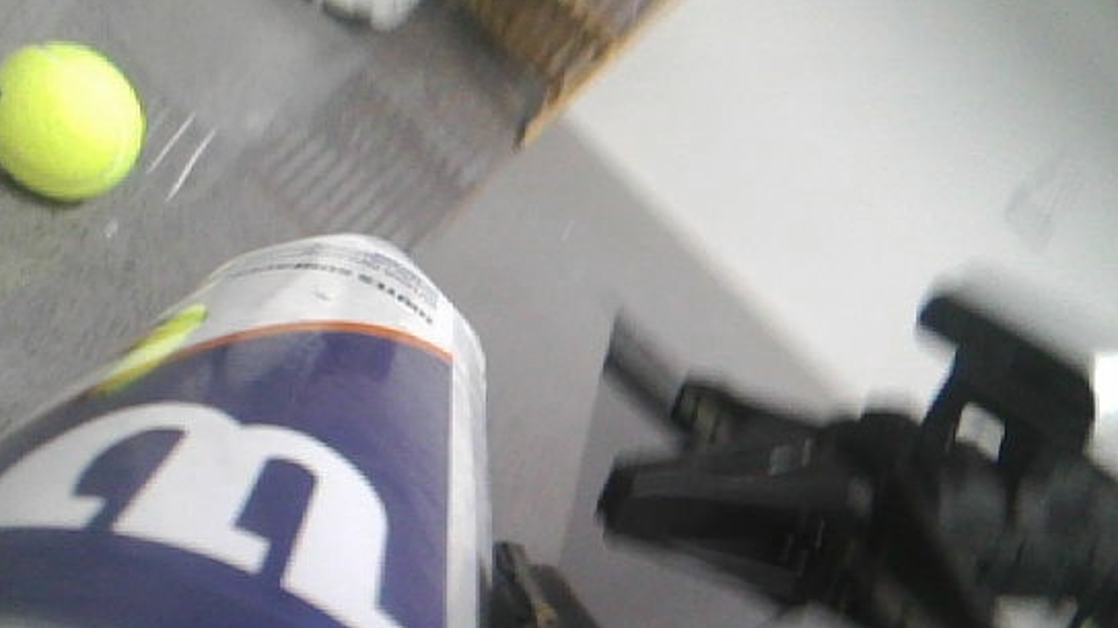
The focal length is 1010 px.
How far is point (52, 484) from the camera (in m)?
0.089
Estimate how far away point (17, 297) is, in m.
0.389
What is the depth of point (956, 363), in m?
0.323
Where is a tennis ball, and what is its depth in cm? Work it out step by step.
Position in the image: (58, 110)
Opposite edges: (9, 173), (114, 69)
Size in the image = √((114 − 9)² + (173 − 69)²) = 148 px
Real size ≈ 6.1 cm
Distance = focal length × real size / size in the image = 1010 × 6.1 / 148 = 41.6 cm
